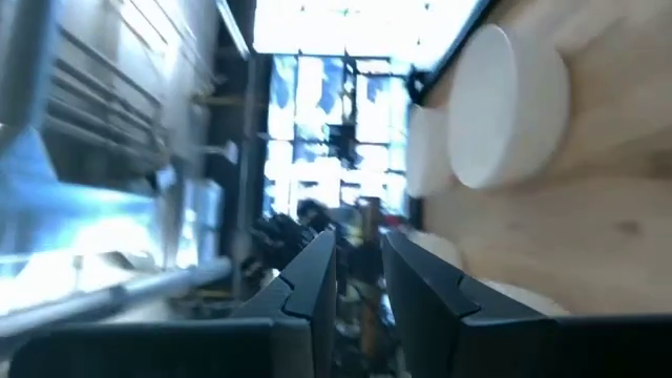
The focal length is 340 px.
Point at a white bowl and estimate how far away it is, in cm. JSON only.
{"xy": [488, 137], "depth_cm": 39.9}
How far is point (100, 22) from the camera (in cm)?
271.1
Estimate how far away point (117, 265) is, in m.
3.112
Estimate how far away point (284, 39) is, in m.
4.237
